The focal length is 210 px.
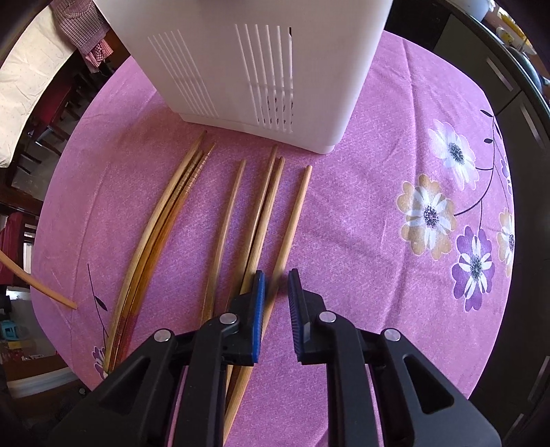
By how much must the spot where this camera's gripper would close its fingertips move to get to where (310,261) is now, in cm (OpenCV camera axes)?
(2.3, -1.5, 0.1)

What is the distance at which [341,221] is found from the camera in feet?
0.433

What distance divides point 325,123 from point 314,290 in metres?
0.099

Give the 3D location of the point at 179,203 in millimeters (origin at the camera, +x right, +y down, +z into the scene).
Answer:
(-66, -17, 140)

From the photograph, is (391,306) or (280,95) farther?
(391,306)

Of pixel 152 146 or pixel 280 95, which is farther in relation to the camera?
pixel 152 146

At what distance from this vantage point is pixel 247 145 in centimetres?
14.8

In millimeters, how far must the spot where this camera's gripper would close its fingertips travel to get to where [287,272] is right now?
12

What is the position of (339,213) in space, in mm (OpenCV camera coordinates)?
(43, -9, 133)

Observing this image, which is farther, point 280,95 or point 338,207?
point 338,207

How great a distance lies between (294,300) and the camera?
9.2 centimetres

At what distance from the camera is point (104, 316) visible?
0.131m

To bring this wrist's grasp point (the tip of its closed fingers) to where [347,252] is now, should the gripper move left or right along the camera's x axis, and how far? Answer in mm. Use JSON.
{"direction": "right", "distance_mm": 47}

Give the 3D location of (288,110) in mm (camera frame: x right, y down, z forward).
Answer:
(8, -63, 103)

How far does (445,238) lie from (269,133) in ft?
0.509

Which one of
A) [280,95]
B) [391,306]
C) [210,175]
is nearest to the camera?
[280,95]

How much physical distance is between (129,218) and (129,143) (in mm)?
78

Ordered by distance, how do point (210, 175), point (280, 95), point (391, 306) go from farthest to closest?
1. point (210, 175)
2. point (391, 306)
3. point (280, 95)

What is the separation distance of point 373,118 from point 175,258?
0.624ft

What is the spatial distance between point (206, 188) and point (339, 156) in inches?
3.86

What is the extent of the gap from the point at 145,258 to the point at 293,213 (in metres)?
0.111

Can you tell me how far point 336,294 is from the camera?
0.125 metres

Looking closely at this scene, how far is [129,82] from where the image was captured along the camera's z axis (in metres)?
0.185

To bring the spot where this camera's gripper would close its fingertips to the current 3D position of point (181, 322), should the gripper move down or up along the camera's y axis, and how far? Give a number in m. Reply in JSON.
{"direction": "down", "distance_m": 0.030}

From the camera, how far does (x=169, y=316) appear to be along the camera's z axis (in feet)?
0.423

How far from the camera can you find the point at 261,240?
0.133 m

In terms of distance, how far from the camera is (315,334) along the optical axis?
7.4 cm
